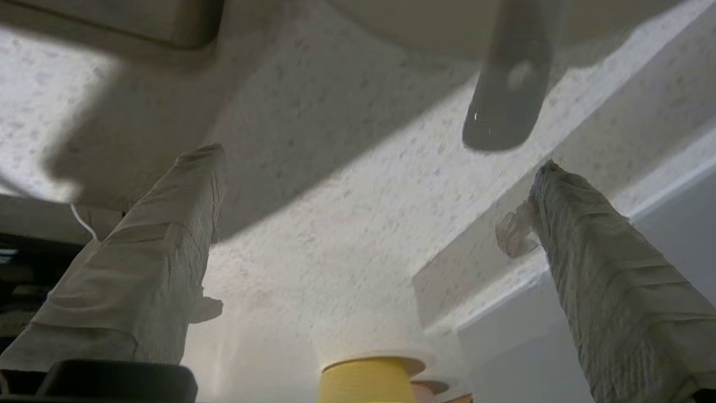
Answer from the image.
the point at (640,221) or the point at (251,393) nearer to camera
=> the point at (640,221)
the point at (4,305) further than 70 cm from cam
=> no
Okay, how far behind the point at (226,238) does the point at (459,393) sit? Roughly is fine.
=> 35 cm
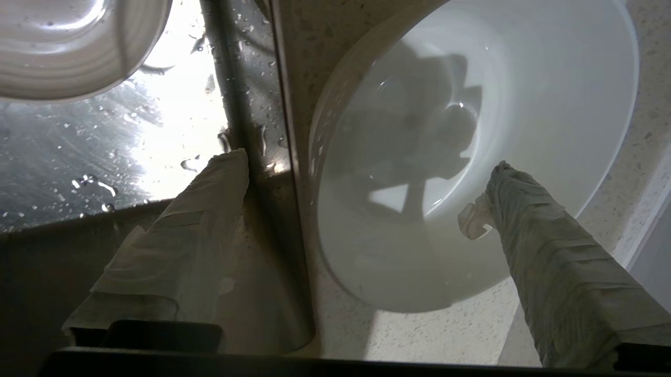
the point at (488,330) or the point at (97,241) nearer to camera
=> the point at (488,330)
the point at (485,326) further than 10 cm from cam
=> yes
Okay, how far behind the point at (29,89) does the point at (56,250) sit? Roughly is fine.
=> 7 cm
